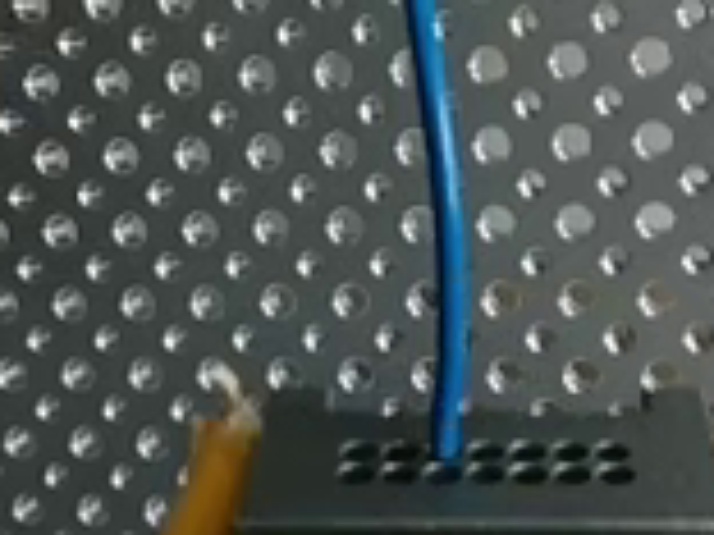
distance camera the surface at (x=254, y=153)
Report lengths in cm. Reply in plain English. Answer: The surface at (x=254, y=153) has a depth from the camera of 36.2 centimeters.
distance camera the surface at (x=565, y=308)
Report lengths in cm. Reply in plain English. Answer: The surface at (x=565, y=308) has a depth from the camera of 34.7 centimeters.
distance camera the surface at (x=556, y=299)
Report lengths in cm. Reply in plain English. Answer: The surface at (x=556, y=299) has a depth from the camera of 34.6 centimeters.
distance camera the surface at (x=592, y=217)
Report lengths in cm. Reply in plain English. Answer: The surface at (x=592, y=217) has a depth from the camera of 34.1 centimeters.
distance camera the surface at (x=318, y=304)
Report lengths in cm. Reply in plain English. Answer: The surface at (x=318, y=304) has a depth from the camera of 36.4 centimeters.
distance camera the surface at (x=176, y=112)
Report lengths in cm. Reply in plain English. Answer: The surface at (x=176, y=112) has a depth from the camera of 36.3 centimeters.
